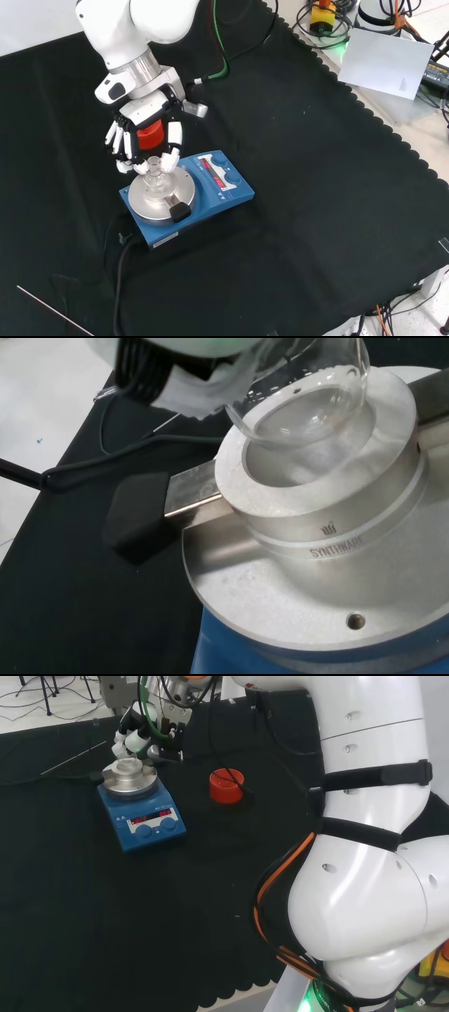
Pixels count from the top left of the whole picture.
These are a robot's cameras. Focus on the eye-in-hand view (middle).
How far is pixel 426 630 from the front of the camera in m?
0.129

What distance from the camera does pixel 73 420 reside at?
2.572 m

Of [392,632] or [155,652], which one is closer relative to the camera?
[392,632]

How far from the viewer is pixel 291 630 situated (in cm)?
14.7

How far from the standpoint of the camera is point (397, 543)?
5.82 inches

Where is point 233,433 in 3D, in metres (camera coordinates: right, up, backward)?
(0.004, 0.032, -0.189)

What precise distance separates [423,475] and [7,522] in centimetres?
242.8

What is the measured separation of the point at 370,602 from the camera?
0.460ft

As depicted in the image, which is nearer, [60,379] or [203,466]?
[203,466]

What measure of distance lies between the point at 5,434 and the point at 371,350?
9.990ft

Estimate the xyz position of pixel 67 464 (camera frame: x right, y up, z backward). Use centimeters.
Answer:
(-19.1, 5.1, -53.3)

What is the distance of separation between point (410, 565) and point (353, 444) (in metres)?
0.047

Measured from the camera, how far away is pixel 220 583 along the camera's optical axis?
0.579 ft

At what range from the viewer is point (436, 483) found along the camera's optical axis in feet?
0.506

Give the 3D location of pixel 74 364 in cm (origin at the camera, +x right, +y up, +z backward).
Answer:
(-107.8, 102.0, -315.9)

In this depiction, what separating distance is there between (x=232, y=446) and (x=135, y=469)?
0.280m

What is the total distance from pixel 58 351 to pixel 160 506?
12.467ft

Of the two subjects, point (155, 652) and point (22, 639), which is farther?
point (22, 639)

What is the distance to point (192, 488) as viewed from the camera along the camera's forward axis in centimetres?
18.5

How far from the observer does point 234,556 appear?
18.1 centimetres

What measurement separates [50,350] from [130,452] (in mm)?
3634

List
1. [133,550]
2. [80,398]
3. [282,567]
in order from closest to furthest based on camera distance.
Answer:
[282,567] < [133,550] < [80,398]

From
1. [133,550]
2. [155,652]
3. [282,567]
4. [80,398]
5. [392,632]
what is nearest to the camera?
[392,632]
